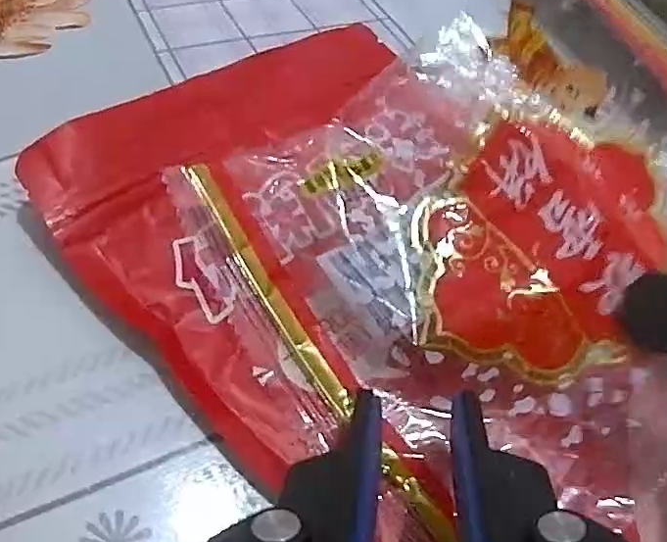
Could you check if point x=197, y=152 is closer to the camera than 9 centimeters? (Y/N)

N

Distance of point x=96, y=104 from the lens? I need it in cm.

17.3

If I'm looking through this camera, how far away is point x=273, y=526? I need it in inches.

3.0

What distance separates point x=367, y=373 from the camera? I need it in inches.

5.4

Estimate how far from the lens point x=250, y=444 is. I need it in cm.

12.3

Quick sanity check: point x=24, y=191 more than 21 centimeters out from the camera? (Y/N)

N

